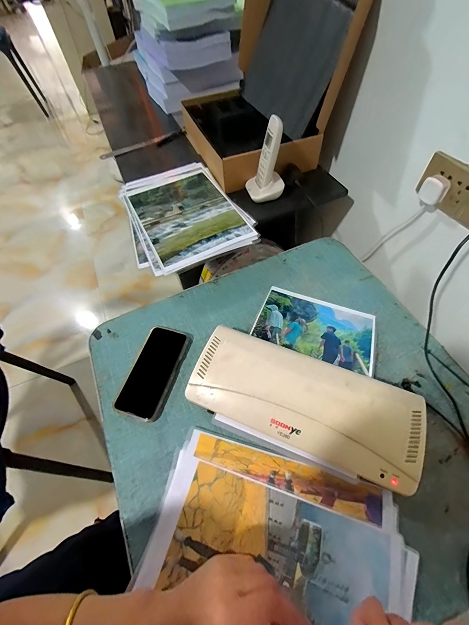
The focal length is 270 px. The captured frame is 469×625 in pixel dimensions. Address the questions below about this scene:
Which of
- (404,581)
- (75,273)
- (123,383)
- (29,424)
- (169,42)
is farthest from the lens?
(75,273)

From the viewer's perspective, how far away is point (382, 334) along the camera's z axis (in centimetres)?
51.4

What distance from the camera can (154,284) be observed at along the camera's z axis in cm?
118.0

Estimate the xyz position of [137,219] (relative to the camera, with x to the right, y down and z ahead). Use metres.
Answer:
(-0.223, -0.213, 0.628)

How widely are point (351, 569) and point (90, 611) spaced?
0.983 feet

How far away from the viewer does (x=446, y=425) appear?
429 mm

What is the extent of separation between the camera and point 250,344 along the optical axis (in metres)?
0.450

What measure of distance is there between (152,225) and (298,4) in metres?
0.593

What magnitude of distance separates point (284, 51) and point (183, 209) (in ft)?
1.539

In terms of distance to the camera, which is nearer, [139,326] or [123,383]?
[123,383]

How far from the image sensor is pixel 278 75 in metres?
0.699

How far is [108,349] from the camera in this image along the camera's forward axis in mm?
523

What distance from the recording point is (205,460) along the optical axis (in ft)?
1.344

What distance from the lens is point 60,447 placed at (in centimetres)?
85.7

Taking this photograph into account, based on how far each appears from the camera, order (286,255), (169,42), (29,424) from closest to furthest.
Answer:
(286,255) < (169,42) < (29,424)

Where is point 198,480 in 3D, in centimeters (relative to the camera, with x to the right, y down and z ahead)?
(-5.2, 24.5, 39.8)

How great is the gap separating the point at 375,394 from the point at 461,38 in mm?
579

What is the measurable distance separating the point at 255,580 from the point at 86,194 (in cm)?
190.3

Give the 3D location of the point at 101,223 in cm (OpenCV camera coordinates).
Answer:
(-72.3, -48.3, 147.7)

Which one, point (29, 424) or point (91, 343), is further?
point (29, 424)

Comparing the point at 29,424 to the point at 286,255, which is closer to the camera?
the point at 286,255

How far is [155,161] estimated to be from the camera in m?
0.858

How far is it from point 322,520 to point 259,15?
114.5cm
